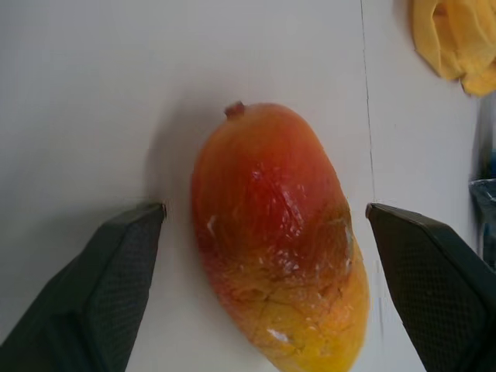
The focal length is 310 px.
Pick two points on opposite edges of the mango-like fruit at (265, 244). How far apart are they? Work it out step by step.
True span ≈ 5.1 cm
Edges: (201, 261), (351, 222)
Span in the image = √((351 − 201)² + (261 − 222)²) = 155 px
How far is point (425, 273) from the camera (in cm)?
7.1
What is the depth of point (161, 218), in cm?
8.1
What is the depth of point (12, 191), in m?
0.078
